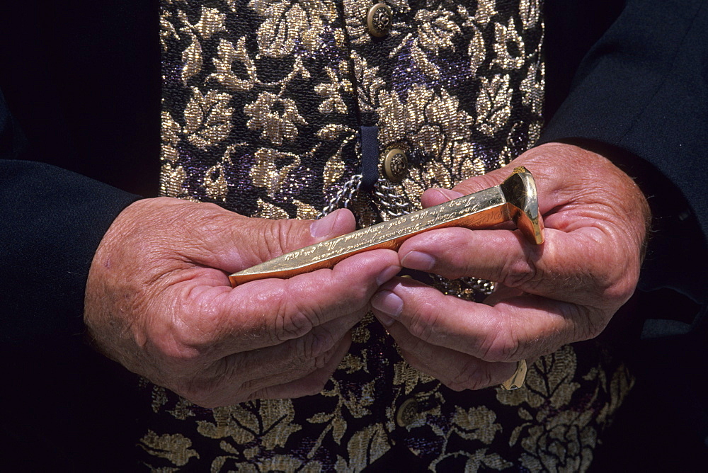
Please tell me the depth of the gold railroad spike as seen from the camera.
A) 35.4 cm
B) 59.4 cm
A) 35.4 cm

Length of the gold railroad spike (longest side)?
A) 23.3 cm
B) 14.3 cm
B) 14.3 cm

